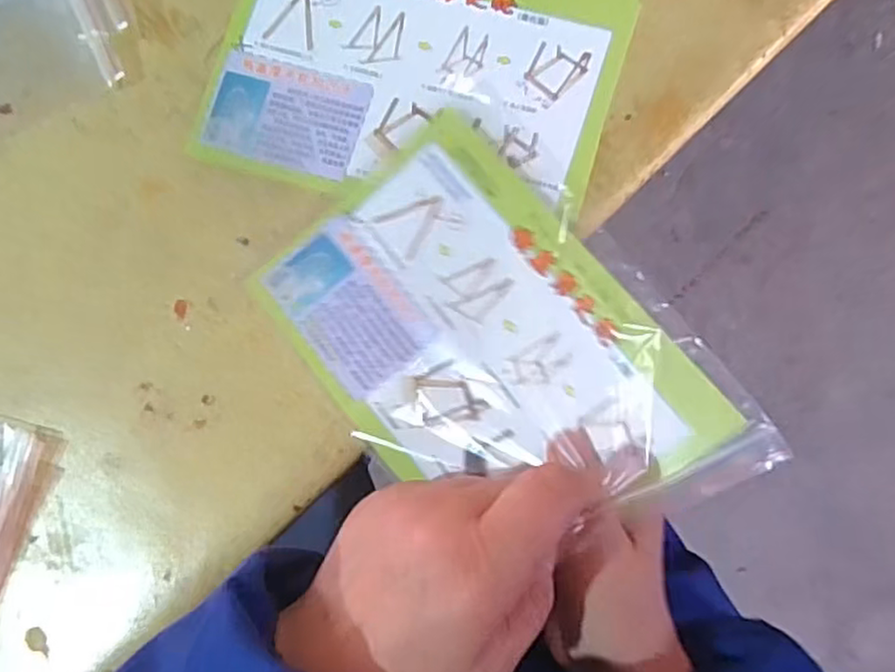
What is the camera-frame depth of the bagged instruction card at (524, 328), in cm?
31.8
